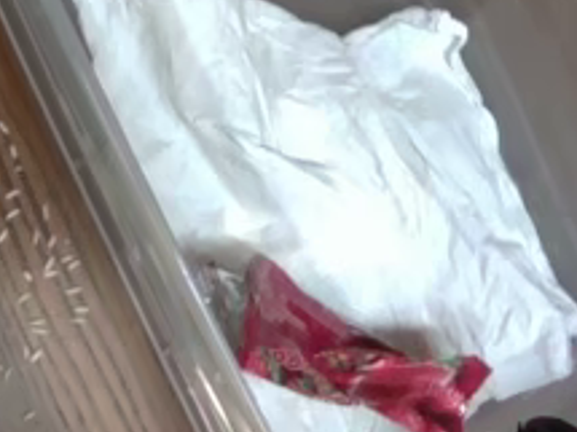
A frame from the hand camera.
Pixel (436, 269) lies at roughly 38.6 centimeters from the camera.
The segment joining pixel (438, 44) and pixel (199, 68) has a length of 11.1 centimeters.
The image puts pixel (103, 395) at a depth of 35.6 centimeters.
